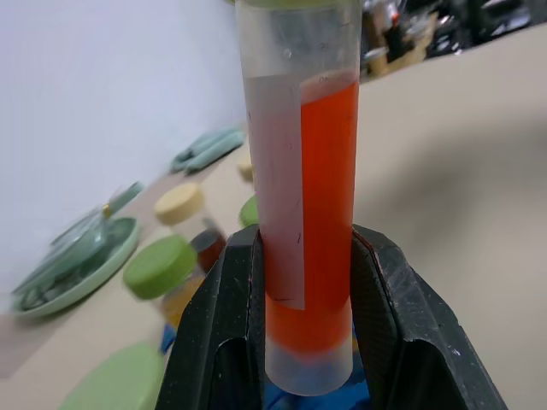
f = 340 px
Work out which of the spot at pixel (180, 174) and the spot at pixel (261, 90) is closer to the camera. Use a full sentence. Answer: Of the spot at pixel (180, 174) and the spot at pixel (261, 90), the lower depth value goes to the spot at pixel (261, 90).
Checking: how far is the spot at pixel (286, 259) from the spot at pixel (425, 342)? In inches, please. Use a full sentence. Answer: A straight line from the spot at pixel (286, 259) to the spot at pixel (425, 342) would be 1.5 inches long.
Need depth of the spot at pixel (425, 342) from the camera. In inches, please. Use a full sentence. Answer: The camera is separated from the spot at pixel (425, 342) by 2.2 inches.
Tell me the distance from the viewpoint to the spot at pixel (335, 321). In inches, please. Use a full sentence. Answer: The estimated depth of the spot at pixel (335, 321) from the camera is 3.7 inches.
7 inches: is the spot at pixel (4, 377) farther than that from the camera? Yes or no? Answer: yes
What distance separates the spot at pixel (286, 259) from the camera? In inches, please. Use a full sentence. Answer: The distance between the lens and the spot at pixel (286, 259) is 3.3 inches.
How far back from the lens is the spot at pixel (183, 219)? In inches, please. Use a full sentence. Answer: The camera depth at the spot at pixel (183, 219) is 8.7 inches.
